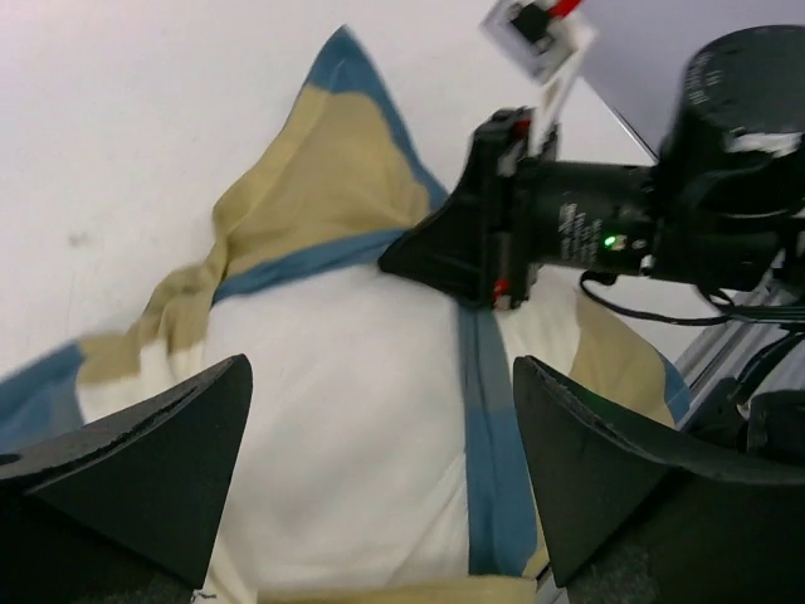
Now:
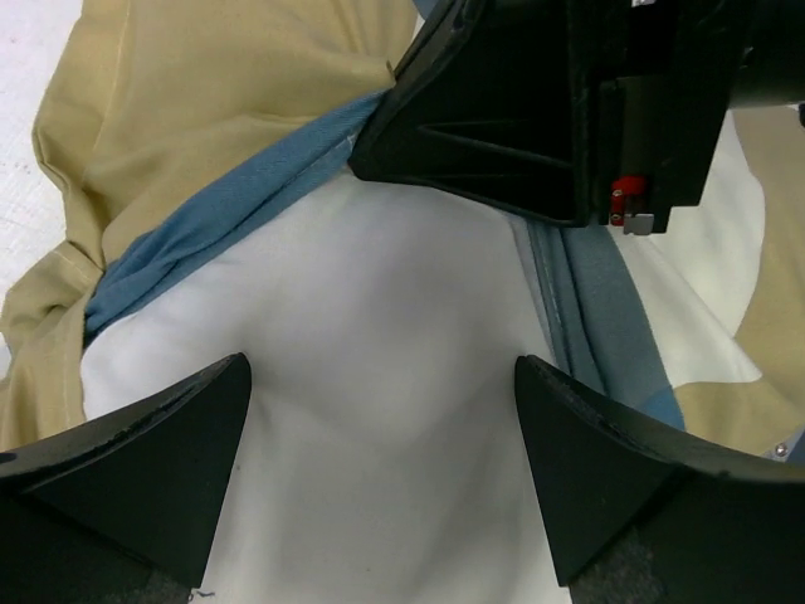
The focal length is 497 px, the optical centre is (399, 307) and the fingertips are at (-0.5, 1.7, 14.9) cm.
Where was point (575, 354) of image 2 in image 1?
[469, 378]
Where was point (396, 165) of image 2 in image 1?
[402, 266]
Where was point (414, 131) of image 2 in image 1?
[416, 250]
